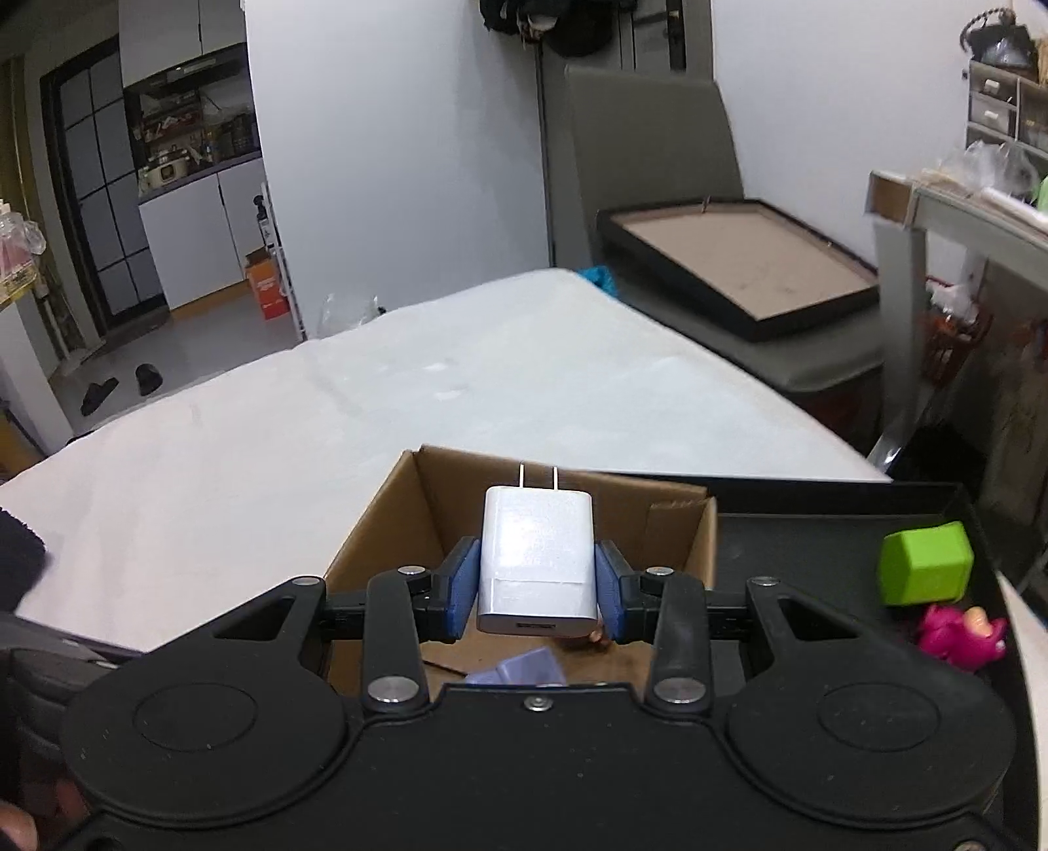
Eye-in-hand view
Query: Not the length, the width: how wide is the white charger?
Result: 0.030 meters
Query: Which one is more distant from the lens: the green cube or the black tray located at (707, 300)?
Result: The black tray
